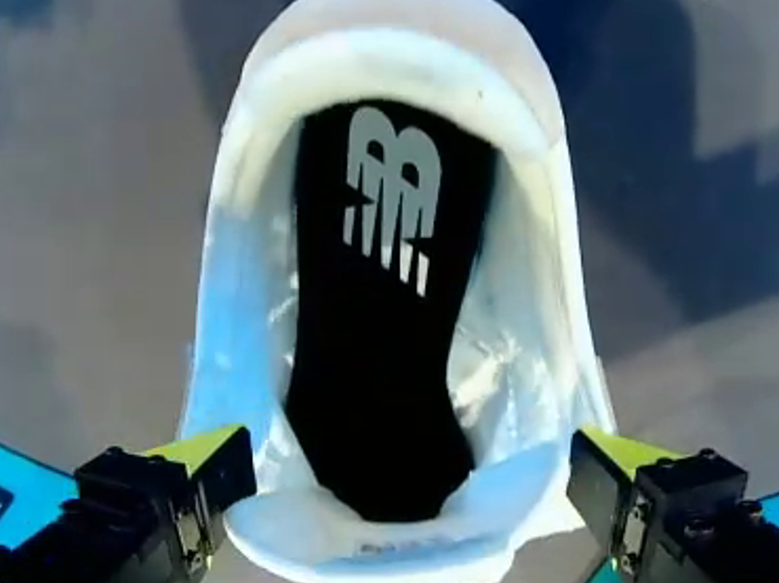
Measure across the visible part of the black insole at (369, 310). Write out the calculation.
Actual size ~ 5.4 cm
Edge pixels: (296, 305), (458, 317)
Apparent size = sqrt((458 - 296)**2 + (317 - 305)**2) = 162 px
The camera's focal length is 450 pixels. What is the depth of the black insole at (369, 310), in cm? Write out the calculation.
Distance from the camera = focal length * actual size / apparent size = 450 * 5.4 / 162 = 15.0 cm
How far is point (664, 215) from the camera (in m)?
0.18
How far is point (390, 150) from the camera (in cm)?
12.9
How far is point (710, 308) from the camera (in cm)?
19.9
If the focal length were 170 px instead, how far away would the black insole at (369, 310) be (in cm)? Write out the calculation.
Distance from the camera = focal length * actual size / apparent size = 170 * 5.4 / 162 = 5.7 cm
